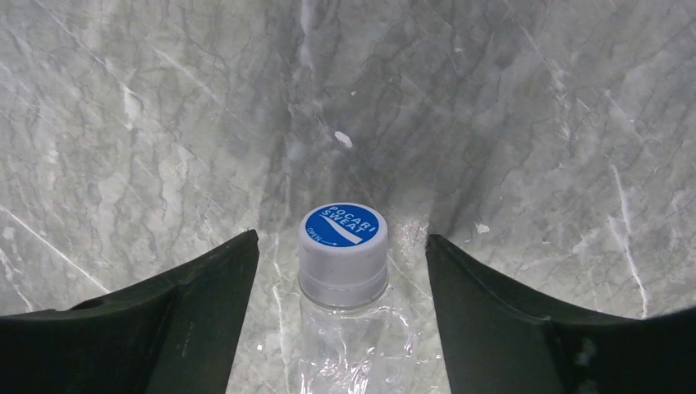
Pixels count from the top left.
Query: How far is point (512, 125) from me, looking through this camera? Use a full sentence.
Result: Point (512, 125) appears at a camera distance of 12.6 cm.
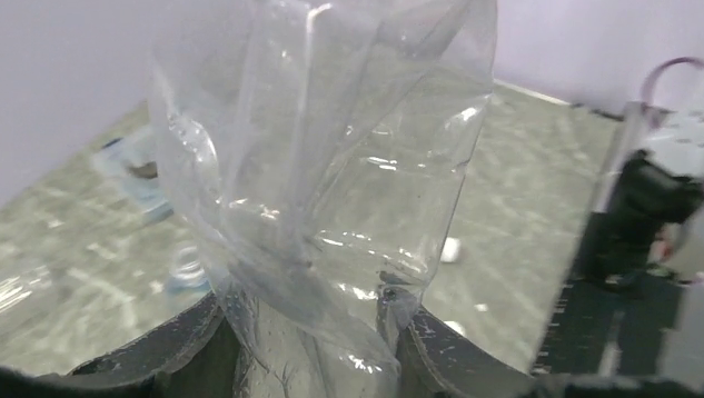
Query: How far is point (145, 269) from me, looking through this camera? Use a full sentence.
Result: Point (145, 269) appears at a camera distance of 59.0 cm.
